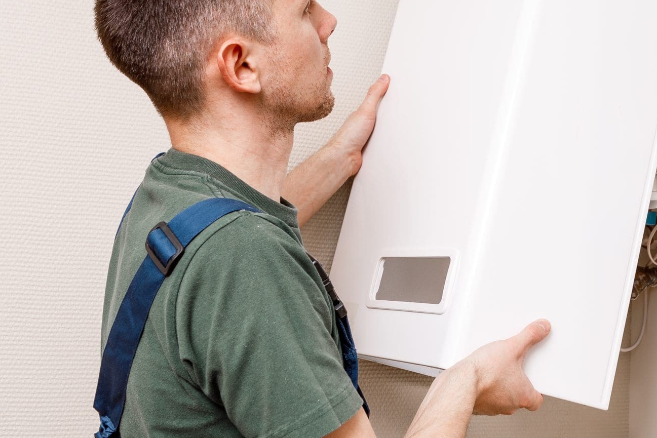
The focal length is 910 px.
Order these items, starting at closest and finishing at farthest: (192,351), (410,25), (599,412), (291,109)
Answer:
(192,351) → (291,109) → (410,25) → (599,412)

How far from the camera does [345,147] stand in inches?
55.0

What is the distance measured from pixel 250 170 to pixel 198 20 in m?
0.18

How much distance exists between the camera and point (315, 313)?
920 mm

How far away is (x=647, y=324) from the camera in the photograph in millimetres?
1673

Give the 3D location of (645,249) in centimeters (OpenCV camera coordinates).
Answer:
(55, 5, 155)

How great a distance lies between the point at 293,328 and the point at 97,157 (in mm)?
672

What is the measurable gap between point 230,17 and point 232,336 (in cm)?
39

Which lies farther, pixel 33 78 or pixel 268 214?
pixel 33 78

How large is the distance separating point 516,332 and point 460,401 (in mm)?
146

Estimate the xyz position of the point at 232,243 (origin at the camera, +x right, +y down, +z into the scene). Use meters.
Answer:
(-0.09, 0.02, 0.92)

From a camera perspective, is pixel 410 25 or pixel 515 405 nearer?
pixel 515 405

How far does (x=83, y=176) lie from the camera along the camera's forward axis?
1.45 metres

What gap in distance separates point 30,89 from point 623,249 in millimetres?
898

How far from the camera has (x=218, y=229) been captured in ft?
3.05

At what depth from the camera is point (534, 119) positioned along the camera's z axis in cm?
111

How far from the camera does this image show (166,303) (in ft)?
3.08

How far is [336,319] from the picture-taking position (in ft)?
3.65

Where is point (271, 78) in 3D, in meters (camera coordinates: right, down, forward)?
(-0.07, -0.17, 1.09)

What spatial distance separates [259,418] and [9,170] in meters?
0.72

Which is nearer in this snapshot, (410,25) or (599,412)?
(410,25)

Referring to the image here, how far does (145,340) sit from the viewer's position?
3.20 ft

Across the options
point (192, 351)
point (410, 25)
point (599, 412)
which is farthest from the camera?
point (599, 412)
